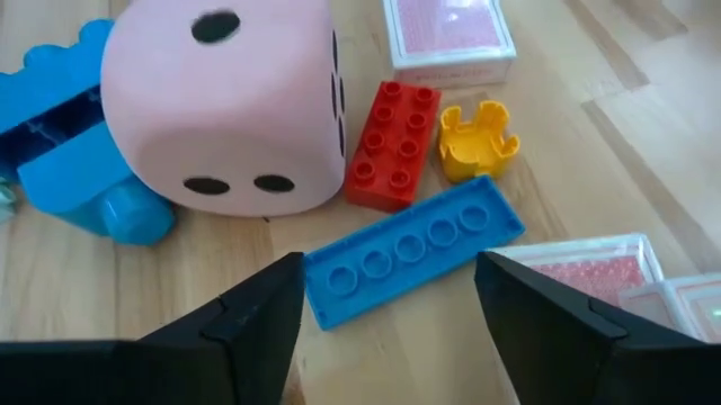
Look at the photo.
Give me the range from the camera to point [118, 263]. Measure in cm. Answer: 17.8 centimetres
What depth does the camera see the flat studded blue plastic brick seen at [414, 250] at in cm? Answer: 15.8 centimetres
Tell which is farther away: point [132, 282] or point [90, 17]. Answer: point [90, 17]
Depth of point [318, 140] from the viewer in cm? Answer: 13.3 centimetres
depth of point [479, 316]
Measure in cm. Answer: 15.6 centimetres
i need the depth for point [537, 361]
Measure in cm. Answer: 7.7 centimetres
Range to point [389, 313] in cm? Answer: 15.9 centimetres
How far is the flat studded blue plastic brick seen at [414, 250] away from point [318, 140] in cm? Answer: 6.3 centimetres
